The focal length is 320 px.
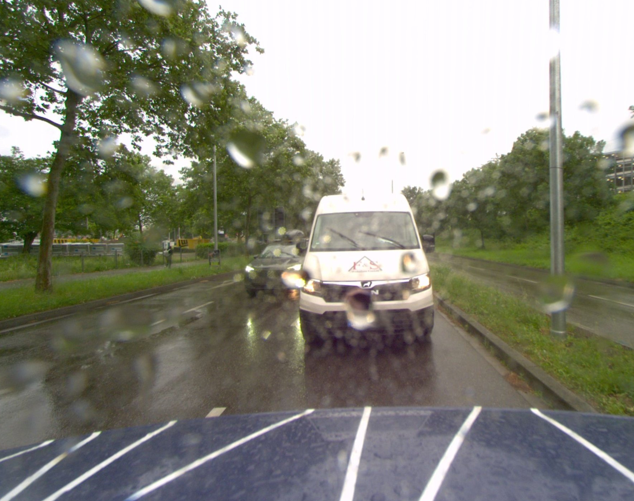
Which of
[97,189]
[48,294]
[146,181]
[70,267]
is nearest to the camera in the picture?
[48,294]

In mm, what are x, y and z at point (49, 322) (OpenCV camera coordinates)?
(-6019, 1657, 8658)

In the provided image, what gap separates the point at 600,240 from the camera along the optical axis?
2287 cm

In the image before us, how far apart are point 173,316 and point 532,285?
1219 centimetres

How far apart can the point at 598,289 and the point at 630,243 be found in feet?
38.9

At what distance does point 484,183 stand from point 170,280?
32733mm

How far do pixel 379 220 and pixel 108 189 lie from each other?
11.9 m

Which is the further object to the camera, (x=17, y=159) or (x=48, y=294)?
(x=17, y=159)

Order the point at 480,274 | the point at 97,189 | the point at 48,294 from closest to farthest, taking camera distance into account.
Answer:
the point at 48,294, the point at 97,189, the point at 480,274

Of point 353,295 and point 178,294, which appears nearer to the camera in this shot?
point 353,295

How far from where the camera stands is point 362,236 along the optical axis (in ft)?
21.2

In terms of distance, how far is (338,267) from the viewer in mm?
4772

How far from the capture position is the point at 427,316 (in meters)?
4.31

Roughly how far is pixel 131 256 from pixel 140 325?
22130 millimetres

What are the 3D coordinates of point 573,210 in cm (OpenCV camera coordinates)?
(1645, -252, 1835)

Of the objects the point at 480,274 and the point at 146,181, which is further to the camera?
the point at 480,274

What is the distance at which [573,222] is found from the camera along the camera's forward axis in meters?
19.1

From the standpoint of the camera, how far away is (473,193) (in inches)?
1344

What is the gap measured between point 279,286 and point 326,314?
5.31 m

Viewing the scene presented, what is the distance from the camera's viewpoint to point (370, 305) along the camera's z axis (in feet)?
13.6

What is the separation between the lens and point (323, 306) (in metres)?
4.32

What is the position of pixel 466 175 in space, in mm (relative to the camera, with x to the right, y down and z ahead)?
(18614, -9267, 37523)

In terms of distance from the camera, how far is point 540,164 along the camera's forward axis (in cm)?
2054
